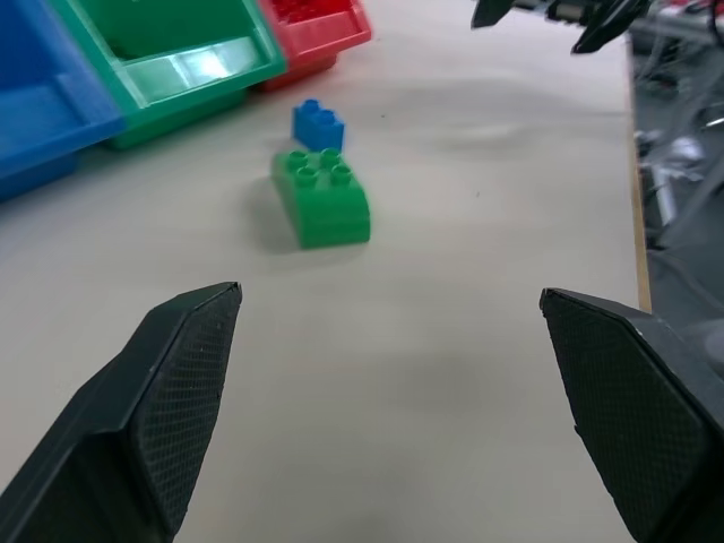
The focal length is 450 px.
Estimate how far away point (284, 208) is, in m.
0.209
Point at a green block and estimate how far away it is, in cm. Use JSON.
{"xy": [320, 189], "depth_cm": 19.3}
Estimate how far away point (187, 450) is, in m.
0.071
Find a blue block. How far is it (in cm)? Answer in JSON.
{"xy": [318, 129], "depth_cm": 24.7}
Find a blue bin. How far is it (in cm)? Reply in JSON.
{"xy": [57, 110], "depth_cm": 17.1}
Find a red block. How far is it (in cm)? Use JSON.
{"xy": [312, 28], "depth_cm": 30.8}
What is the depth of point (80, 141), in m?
0.179
